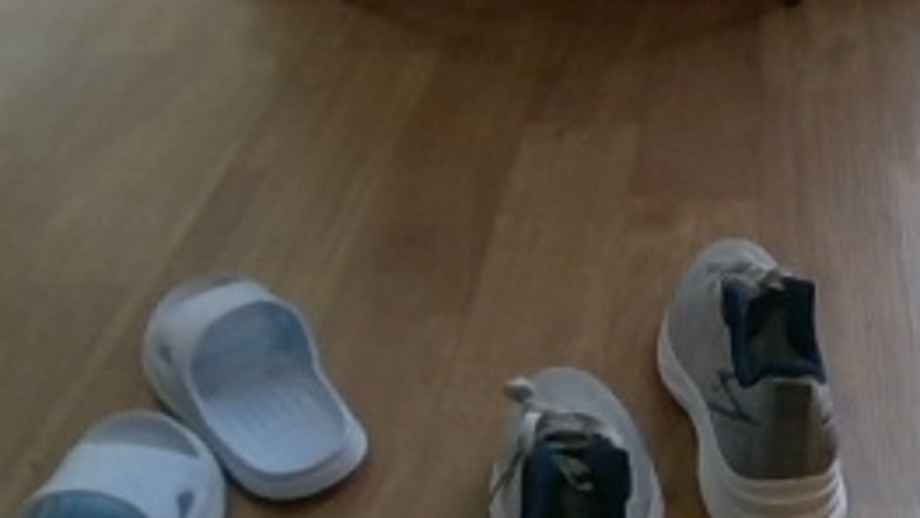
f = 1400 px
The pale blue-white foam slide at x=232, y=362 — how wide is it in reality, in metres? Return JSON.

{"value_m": 0.094}

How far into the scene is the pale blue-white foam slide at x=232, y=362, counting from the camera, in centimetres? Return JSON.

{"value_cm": 89.4}

